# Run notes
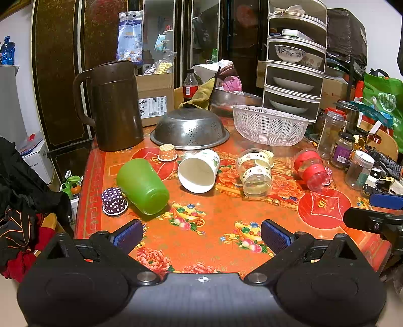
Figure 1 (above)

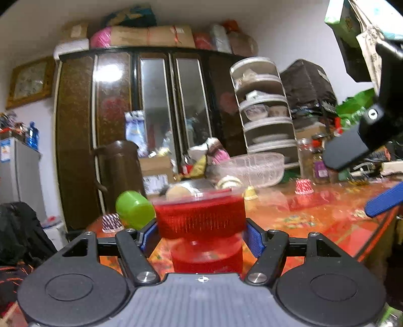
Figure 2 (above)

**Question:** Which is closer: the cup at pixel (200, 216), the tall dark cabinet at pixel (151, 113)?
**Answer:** The cup

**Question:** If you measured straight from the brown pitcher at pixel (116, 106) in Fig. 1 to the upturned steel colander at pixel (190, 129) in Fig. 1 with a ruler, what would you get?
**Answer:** 223 mm

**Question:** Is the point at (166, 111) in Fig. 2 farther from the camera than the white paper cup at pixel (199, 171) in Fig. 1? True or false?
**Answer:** True

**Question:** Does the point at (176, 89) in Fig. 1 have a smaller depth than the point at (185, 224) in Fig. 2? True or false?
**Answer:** False

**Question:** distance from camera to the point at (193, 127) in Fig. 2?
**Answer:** 1425 mm

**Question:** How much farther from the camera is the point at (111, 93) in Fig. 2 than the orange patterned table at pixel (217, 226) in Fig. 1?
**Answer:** 874 mm

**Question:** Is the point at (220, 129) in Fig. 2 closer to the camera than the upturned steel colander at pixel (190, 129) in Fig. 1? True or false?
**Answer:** False

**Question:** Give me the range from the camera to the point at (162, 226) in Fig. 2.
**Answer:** 118 mm

